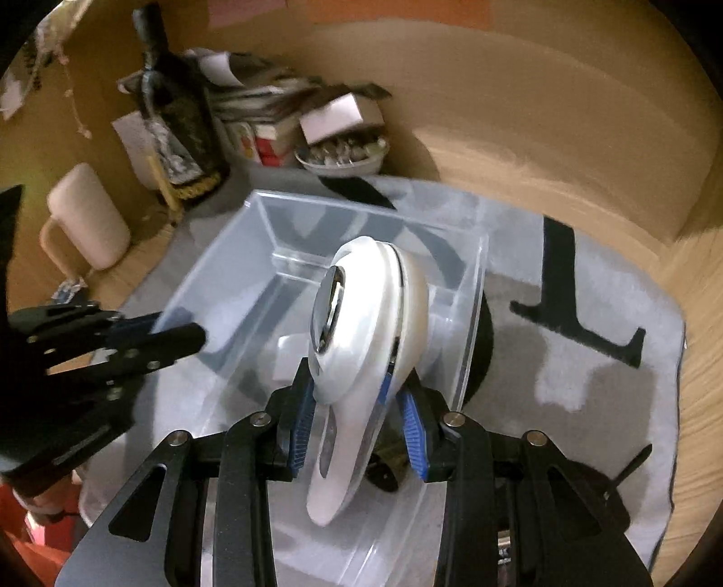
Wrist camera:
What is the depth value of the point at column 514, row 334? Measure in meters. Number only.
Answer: 0.190
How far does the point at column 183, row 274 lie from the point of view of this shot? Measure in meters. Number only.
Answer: 0.247
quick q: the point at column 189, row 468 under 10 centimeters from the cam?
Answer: yes
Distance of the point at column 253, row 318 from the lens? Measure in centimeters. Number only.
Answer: 21.1
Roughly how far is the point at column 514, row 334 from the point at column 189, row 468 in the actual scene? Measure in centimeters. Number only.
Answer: 21.7
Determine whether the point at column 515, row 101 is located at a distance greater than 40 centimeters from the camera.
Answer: no
